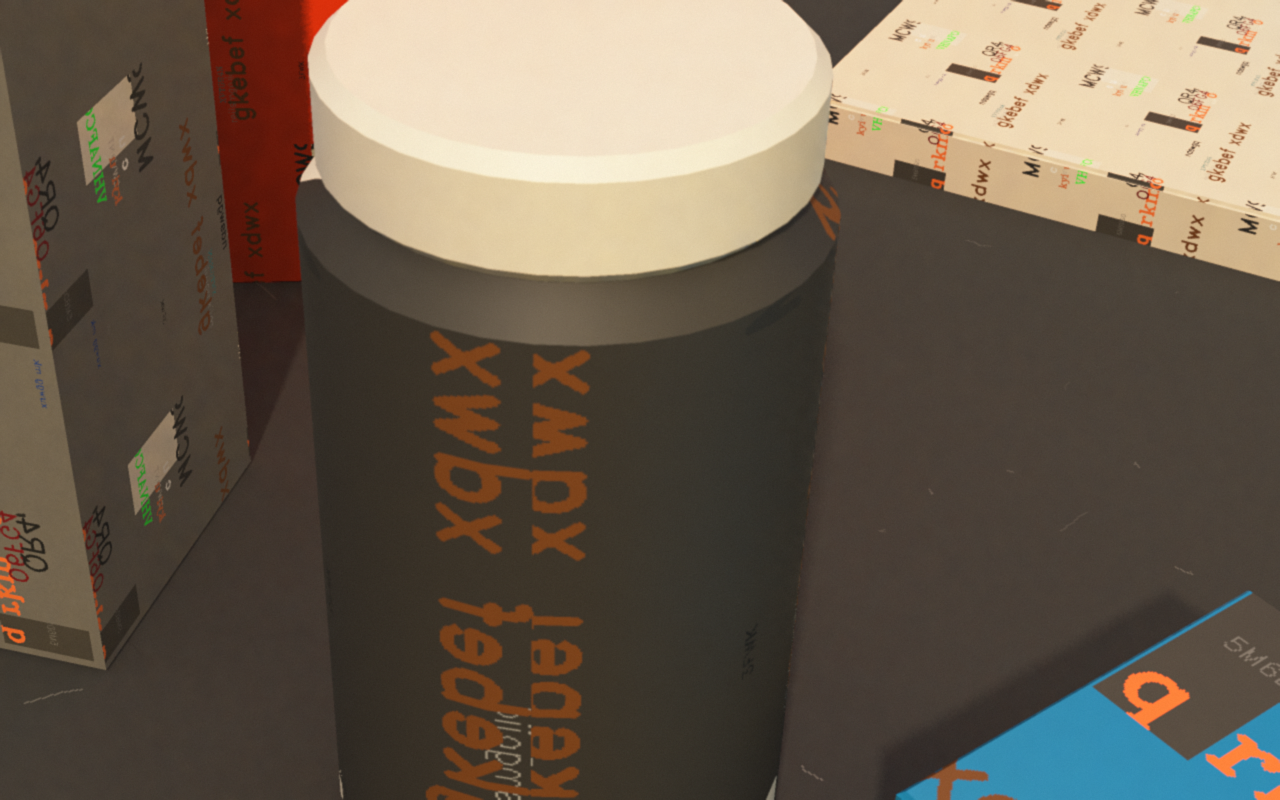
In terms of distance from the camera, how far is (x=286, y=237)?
1.362 ft

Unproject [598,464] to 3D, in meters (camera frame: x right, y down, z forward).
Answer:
(-0.005, 0.007, 0.211)

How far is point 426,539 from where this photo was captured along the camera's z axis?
0.729 feet

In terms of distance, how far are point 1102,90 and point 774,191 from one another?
0.978 ft

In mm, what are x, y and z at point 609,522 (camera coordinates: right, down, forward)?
(-3, 14, 217)

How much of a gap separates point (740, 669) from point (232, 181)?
0.208 metres

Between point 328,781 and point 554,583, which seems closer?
point 554,583

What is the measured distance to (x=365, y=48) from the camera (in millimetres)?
213

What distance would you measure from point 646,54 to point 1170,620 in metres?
0.177

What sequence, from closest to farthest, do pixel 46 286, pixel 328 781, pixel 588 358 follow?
pixel 588 358 → pixel 46 286 → pixel 328 781

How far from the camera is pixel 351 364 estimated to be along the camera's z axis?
0.216m

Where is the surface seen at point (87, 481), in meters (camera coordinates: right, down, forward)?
(-0.087, 0.013, 0.302)

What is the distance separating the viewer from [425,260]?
20.6 cm

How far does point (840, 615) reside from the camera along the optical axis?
340mm

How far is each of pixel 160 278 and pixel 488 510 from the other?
0.399 ft

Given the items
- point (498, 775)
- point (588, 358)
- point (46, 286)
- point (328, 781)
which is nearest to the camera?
point (588, 358)

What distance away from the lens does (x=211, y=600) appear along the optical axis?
1.106 ft

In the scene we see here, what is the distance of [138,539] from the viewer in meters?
0.324

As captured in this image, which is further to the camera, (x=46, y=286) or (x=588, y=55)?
(x=46, y=286)

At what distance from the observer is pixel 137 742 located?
309 mm

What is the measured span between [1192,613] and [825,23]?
0.827 feet

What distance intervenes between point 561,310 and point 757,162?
2.6cm

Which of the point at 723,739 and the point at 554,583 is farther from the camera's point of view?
the point at 723,739
